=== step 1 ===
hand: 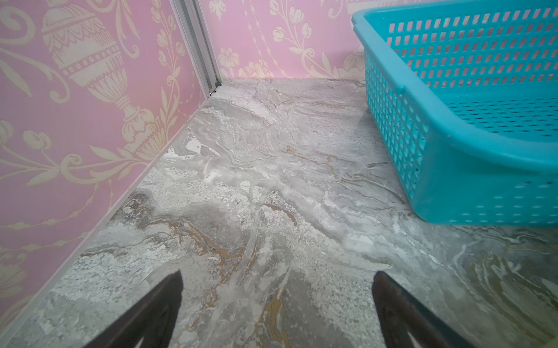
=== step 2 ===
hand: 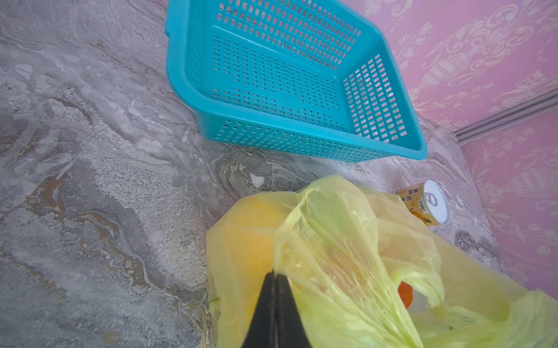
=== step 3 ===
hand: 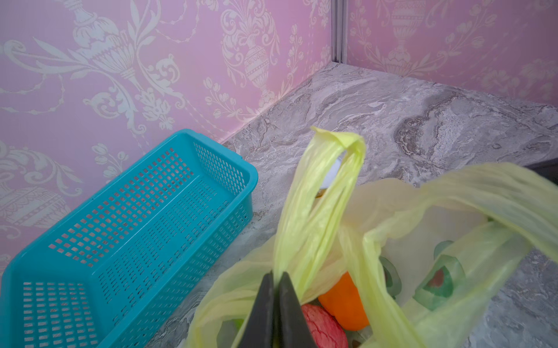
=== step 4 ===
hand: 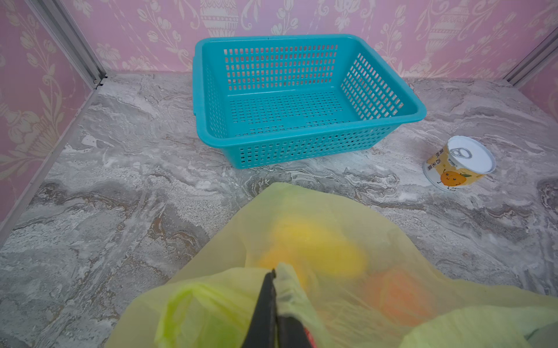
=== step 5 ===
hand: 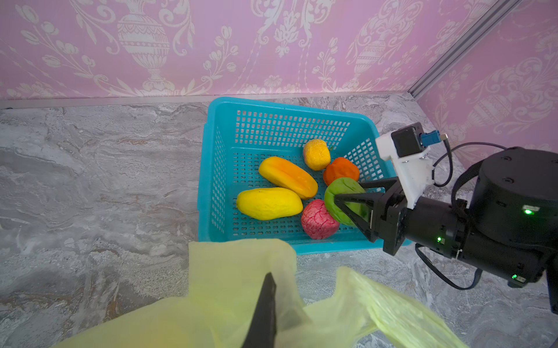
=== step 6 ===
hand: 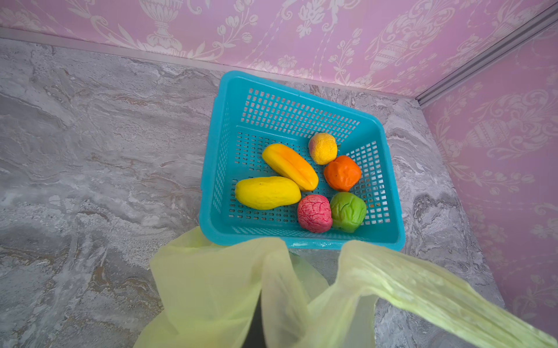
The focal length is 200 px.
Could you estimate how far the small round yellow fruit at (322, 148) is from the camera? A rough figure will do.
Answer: about 41 cm
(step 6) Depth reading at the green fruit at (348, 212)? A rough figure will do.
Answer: about 38 cm
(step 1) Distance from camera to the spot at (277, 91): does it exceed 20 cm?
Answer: yes
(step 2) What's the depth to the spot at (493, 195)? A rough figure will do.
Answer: about 62 cm
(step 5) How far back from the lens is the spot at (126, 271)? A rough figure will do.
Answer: about 30 cm
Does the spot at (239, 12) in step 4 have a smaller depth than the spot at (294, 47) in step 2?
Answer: no
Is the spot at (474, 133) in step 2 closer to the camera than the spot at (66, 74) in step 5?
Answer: no
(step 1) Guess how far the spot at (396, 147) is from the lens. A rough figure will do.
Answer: about 18 cm
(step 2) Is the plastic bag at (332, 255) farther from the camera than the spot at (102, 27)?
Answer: no
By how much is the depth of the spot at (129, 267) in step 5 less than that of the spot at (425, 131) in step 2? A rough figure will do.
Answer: 27 cm
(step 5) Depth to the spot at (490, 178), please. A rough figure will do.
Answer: about 17 cm
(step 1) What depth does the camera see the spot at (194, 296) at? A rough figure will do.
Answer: about 15 cm
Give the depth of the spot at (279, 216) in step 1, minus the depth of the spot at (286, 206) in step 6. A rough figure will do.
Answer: -21 cm
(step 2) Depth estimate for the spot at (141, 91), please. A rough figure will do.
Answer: about 23 cm
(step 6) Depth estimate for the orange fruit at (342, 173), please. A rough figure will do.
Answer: about 40 cm
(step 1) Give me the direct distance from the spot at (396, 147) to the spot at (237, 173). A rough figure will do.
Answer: about 17 cm
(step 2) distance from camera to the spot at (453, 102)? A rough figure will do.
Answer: about 59 cm
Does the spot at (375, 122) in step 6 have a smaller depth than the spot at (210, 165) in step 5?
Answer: no
